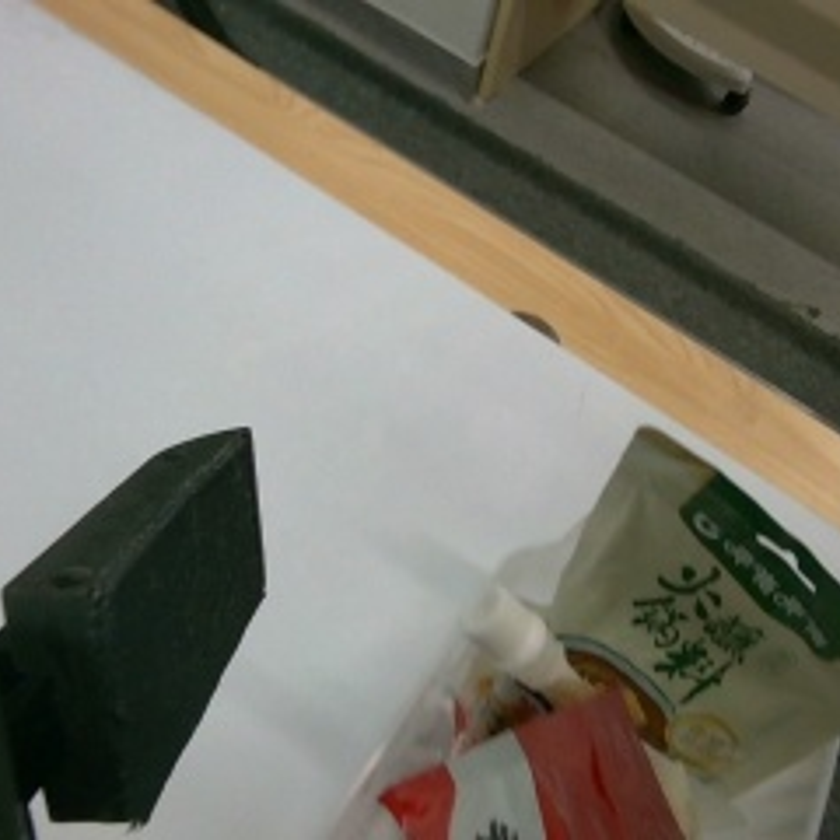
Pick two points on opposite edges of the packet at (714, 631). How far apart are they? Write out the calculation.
Actual size ≈ 12.3 cm
Endpoints: (595, 507), (822, 745)
Apparent size = √((822 - 595)² + (745 - 507)²) = 329 px
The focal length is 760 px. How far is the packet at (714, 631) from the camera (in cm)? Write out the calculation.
Depth = focal length × actual size / apparent size = 760 × 12.3 / 329 = 28.4 cm
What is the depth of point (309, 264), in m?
0.465
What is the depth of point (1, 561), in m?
0.334
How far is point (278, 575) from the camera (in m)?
0.360
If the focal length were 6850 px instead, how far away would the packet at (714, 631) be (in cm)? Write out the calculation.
Depth = focal length × actual size / apparent size = 6850 × 12.3 / 329 = 256.1 cm
